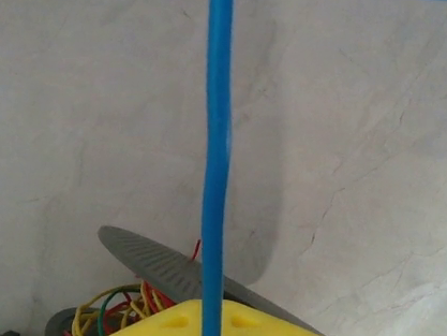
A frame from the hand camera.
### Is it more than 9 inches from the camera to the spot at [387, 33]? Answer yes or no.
yes

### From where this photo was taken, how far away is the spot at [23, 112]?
15.3 inches

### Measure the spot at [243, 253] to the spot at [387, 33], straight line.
9.9 inches

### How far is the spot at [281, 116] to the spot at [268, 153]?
1.5 inches

